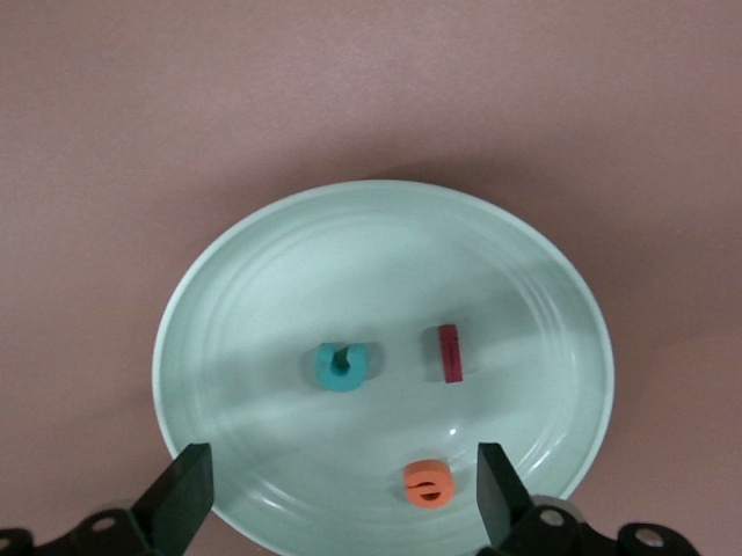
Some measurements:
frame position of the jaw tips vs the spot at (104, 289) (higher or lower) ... lower
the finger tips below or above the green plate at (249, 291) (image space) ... below
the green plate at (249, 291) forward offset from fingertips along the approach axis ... 0.033 metres
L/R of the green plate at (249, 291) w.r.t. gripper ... left
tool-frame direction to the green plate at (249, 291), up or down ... up
